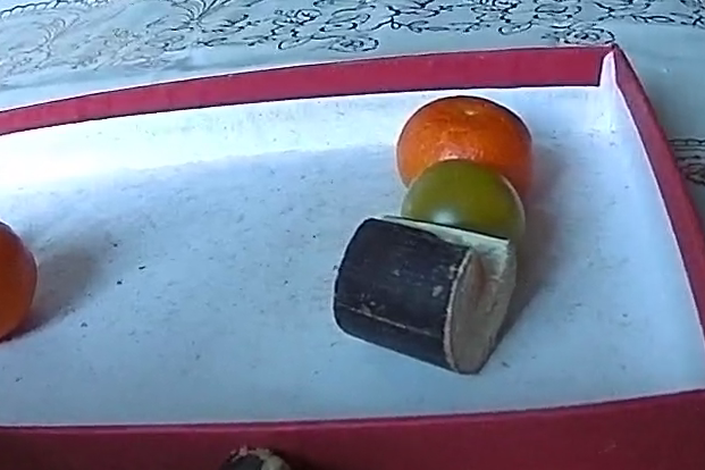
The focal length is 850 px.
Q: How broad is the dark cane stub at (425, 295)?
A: Around 4.4 cm, I'd say.
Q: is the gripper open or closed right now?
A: Can't tell, no gripper fingers are clearly visible in this view.
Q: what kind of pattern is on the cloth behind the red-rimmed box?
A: It has a dark, swirling floral line pattern on a pale background.
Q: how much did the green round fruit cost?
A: The photo can't tell us what the green fruit cost.
